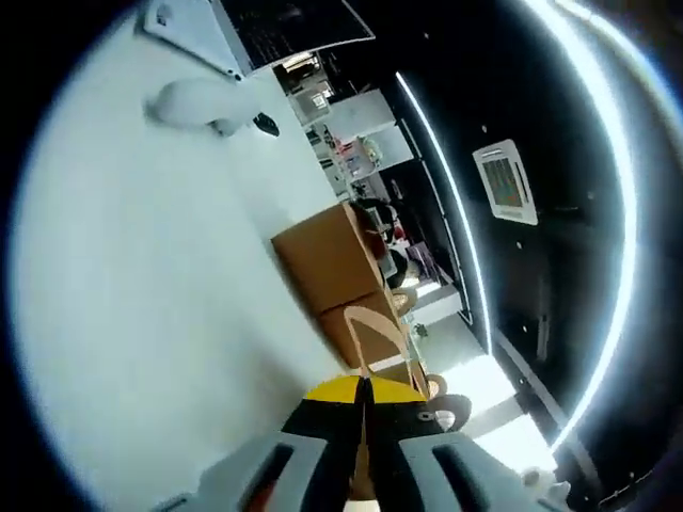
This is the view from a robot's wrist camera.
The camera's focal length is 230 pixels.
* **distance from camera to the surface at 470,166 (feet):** 9.1
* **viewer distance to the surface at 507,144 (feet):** 5.3
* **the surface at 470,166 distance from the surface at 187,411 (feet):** 11.9
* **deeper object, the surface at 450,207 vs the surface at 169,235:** surface at 450,207
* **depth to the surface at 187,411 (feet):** 0.2
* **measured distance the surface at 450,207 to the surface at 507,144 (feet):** 9.2
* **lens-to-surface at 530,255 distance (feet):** 7.6
